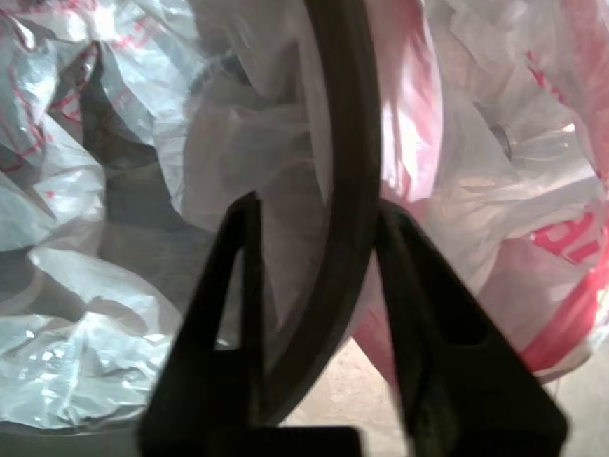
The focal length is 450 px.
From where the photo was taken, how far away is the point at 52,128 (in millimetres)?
244

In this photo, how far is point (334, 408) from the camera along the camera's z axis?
52.8 cm

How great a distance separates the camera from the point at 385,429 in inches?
21.06

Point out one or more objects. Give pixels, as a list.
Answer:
- thin grey hoop (348, 113)

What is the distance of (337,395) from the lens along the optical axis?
1.723ft
